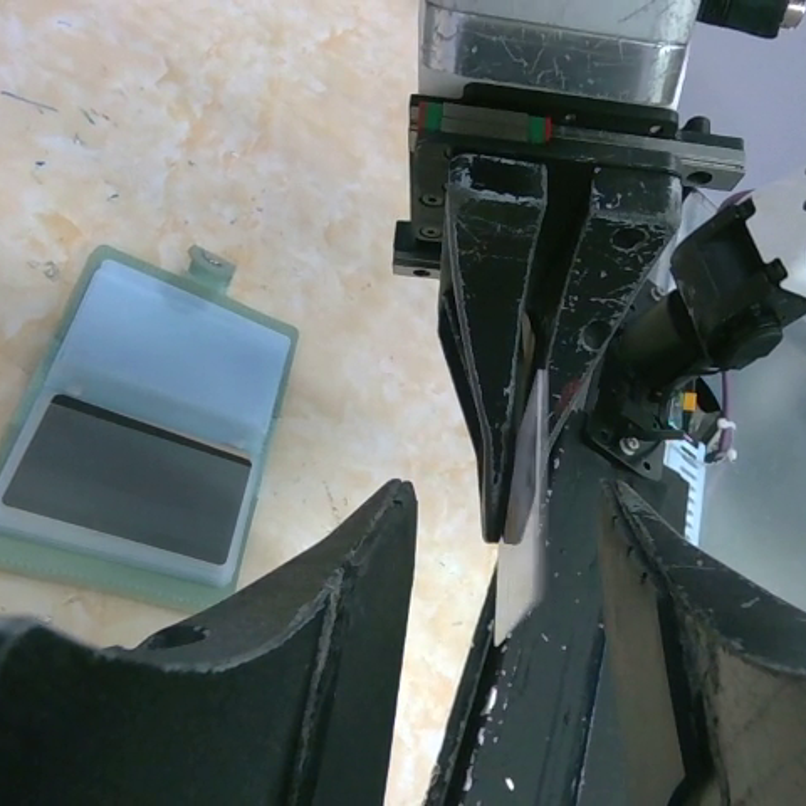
[INFO] TCP approach offset of the sage-green card holder near (125, 353): 5.7 in
[INFO] the sage-green card holder near (125, 353) left or right of hand: Left
[INFO] the dark card near (128, 479) L-R distance from jaws: 6.1 in to the left
